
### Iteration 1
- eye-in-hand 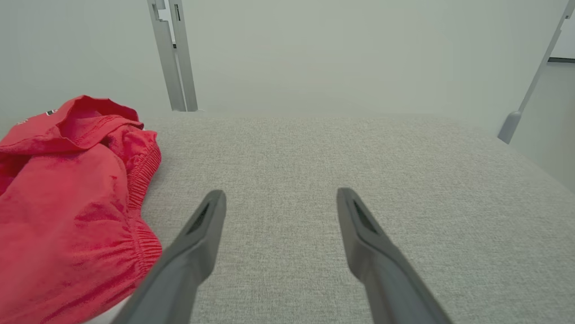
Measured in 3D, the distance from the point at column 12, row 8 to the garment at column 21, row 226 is 30.3in.
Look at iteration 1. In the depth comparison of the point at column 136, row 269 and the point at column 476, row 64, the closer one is the point at column 136, row 269.

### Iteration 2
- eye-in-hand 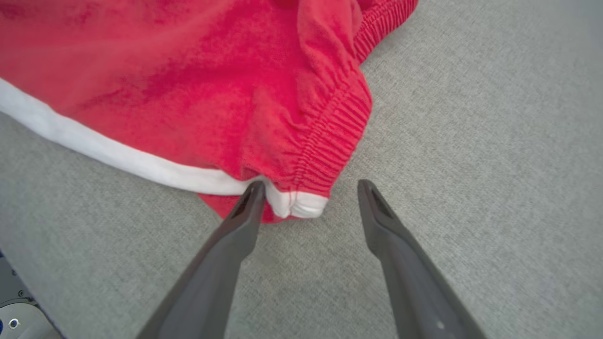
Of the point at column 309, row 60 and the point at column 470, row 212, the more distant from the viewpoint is the point at column 470, row 212.
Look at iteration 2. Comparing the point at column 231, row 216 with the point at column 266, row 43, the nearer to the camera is the point at column 231, row 216.

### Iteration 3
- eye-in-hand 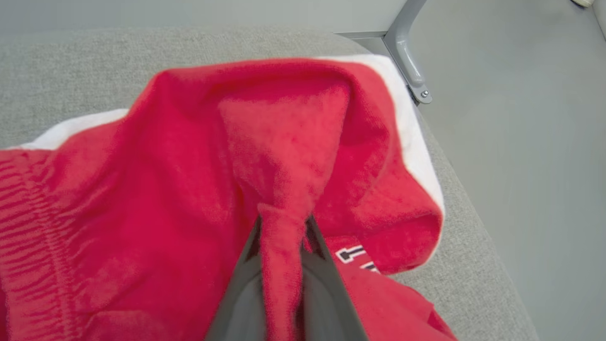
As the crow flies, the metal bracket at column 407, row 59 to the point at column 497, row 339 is 26.1in.
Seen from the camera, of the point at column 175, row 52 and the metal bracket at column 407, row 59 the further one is the metal bracket at column 407, row 59.
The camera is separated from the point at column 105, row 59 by 6.9in.
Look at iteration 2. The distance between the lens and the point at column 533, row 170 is 5.5in.
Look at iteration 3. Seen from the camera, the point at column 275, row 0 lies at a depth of 22.8in.
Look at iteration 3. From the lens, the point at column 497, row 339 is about 7.0in away.
